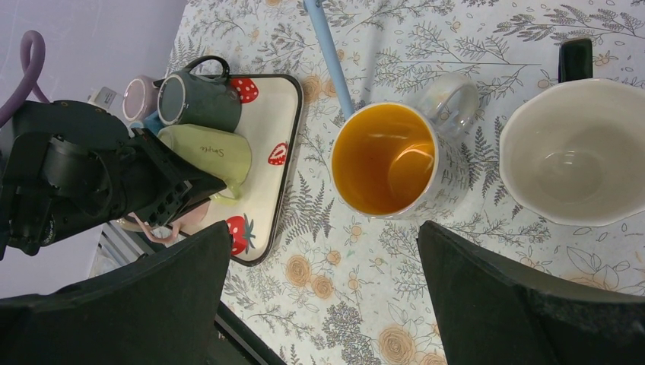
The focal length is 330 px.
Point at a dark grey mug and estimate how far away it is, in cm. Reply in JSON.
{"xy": [198, 100], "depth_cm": 44.4}
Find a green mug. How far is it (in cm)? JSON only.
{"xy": [216, 150], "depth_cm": 43.6}
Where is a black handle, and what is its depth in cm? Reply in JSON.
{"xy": [576, 49], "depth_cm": 19.8}
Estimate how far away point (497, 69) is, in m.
0.313
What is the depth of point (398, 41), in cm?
37.4
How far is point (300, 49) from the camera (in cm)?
45.6
